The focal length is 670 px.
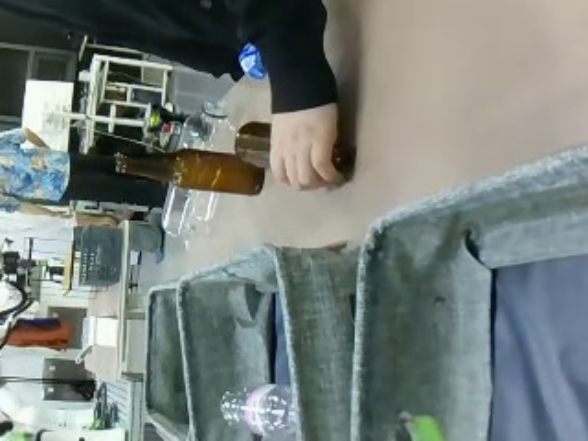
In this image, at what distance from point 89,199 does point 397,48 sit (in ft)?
13.69

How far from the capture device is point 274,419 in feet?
2.11

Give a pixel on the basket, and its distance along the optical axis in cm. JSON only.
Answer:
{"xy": [577, 171], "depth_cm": 27.9}

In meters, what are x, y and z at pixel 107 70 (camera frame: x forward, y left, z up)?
(5.184, 1.508, 1.244)

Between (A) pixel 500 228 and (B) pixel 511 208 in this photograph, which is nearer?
(B) pixel 511 208

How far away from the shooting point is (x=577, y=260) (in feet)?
1.20

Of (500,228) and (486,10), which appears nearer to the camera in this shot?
(500,228)

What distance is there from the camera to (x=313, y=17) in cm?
65.5

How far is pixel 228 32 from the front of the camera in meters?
0.94

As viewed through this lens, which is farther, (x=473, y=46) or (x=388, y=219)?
(x=473, y=46)

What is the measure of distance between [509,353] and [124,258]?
2180 millimetres

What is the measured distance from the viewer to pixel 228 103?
1050 mm

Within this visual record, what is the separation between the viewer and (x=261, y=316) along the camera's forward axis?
78.0 cm

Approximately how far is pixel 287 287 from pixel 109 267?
2.06 meters

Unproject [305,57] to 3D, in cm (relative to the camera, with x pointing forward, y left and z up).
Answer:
(64.4, -1.4, 16.1)

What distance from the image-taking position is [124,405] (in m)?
2.41

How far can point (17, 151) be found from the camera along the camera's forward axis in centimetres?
445.2

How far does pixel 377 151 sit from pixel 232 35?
17.29 inches
